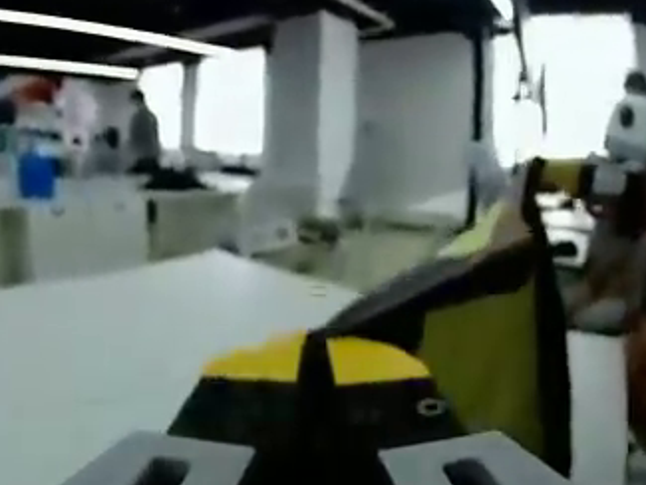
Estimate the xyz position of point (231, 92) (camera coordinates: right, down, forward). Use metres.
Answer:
(-1.285, -2.068, 5.530)

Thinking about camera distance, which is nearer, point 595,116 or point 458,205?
point 458,205

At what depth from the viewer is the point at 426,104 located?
4.672 metres

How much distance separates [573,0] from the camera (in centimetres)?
355.9

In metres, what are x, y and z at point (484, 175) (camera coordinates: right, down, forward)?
(0.439, -0.168, 1.083)

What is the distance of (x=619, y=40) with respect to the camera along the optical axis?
3.390 metres

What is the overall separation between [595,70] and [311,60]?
322.2 cm

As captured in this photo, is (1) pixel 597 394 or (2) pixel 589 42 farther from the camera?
(2) pixel 589 42

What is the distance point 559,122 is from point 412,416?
475.2 centimetres

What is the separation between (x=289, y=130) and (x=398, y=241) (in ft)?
5.694

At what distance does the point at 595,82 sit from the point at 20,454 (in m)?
5.018

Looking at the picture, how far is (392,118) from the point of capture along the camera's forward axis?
4897mm

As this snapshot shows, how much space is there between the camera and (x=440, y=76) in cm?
454.8

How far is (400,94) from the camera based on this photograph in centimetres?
482.8

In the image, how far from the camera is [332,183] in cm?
468.1

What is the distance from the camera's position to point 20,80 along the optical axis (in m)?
4.599

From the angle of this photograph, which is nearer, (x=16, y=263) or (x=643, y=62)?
(x=16, y=263)
